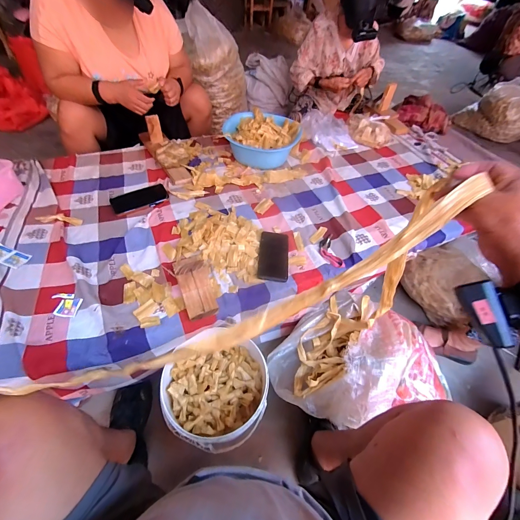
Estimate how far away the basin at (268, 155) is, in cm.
102.8
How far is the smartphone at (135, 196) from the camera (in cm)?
85.1
